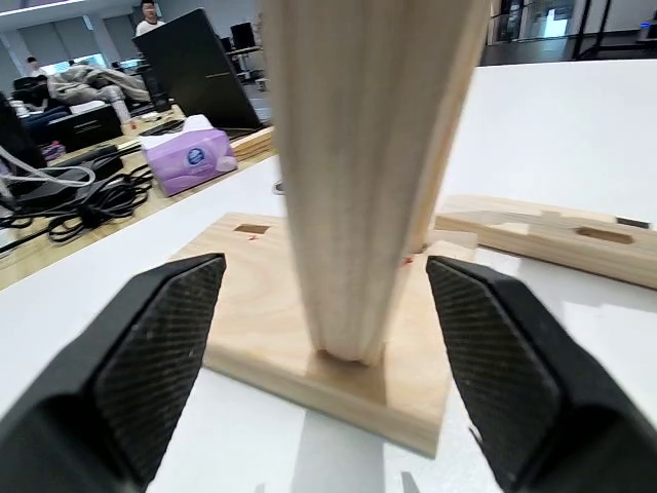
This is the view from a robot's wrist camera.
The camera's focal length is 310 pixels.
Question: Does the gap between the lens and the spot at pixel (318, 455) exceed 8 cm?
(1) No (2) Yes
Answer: 2

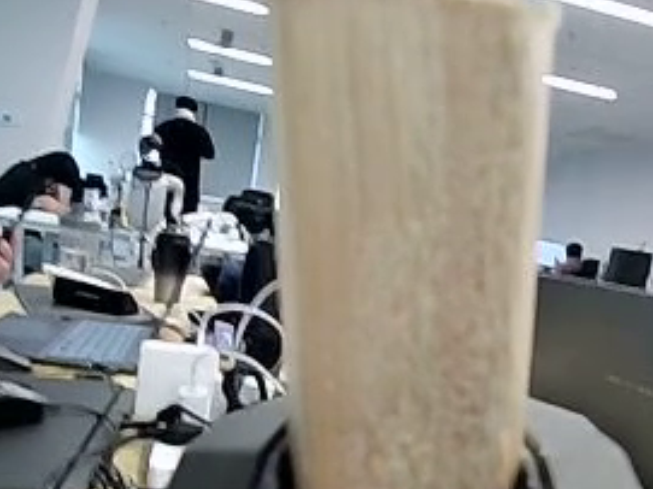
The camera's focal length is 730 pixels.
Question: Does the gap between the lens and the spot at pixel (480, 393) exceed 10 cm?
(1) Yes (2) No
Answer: 2

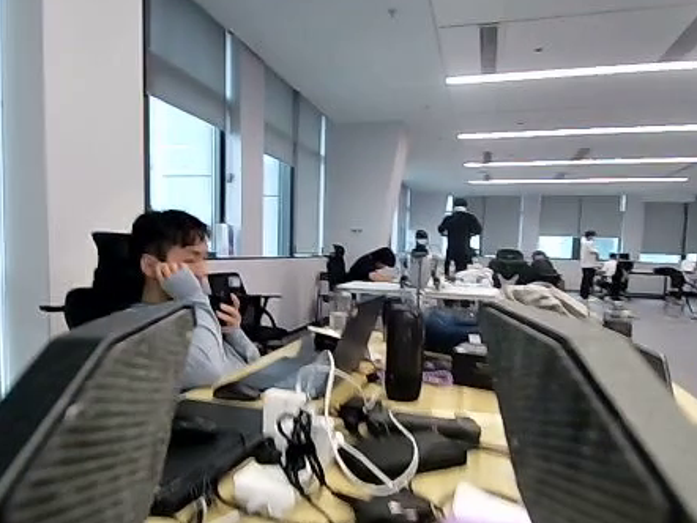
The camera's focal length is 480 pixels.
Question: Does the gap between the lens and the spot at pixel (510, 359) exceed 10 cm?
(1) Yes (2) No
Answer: 2

